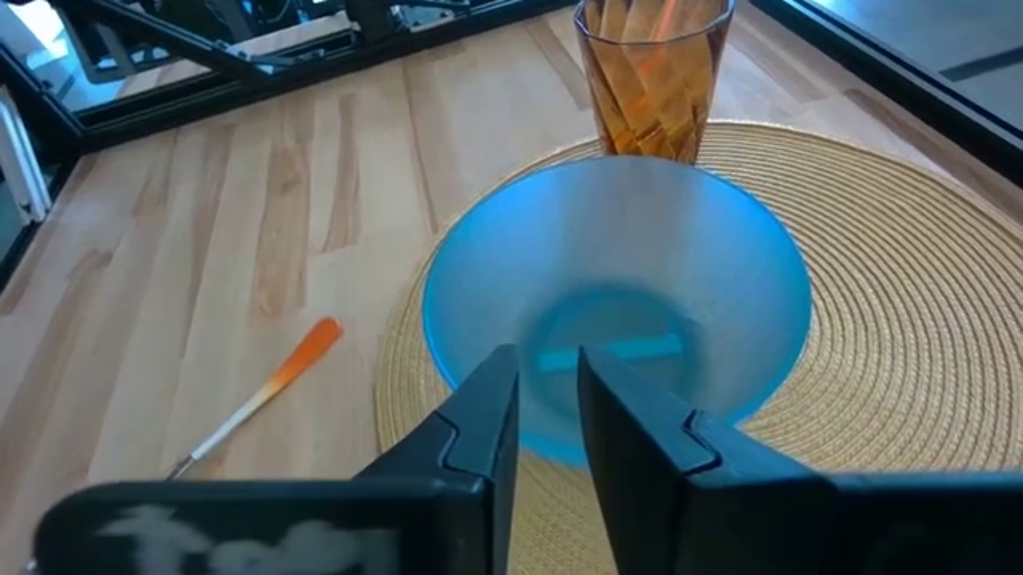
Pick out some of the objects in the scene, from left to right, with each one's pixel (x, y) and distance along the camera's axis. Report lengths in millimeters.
- orange handled utensil: [325, 333], 340 mm
- amber glass cup: [651, 66], 285 mm
- blue translucent bowl: [673, 269], 301 mm
- round woven placemat: [911, 358], 255 mm

